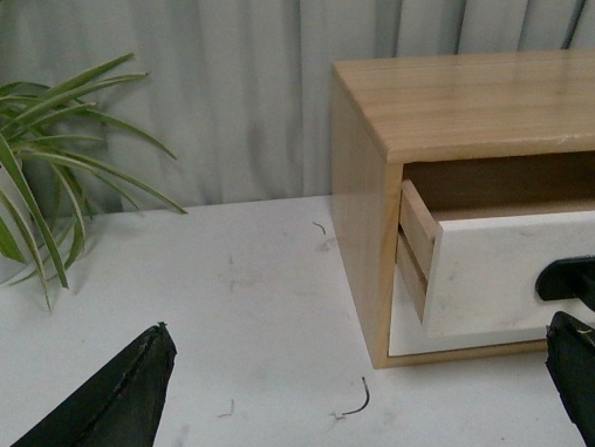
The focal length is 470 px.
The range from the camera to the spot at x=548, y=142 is 30.2 cm.
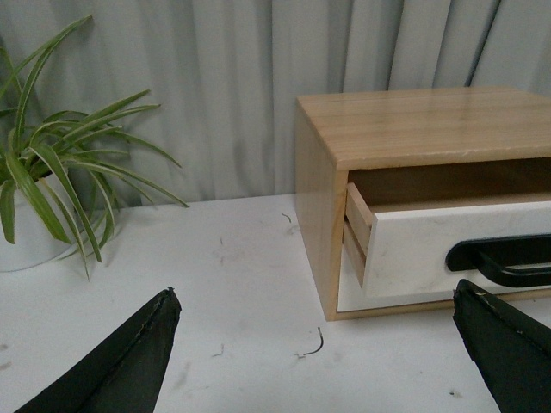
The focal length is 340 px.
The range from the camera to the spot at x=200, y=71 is 53.1 cm.
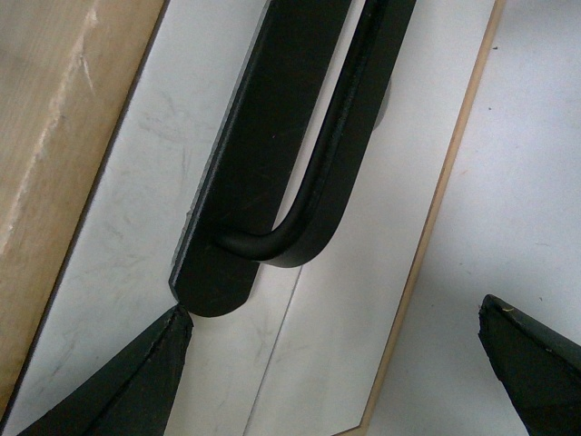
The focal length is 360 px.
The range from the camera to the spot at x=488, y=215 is 21.1 cm.
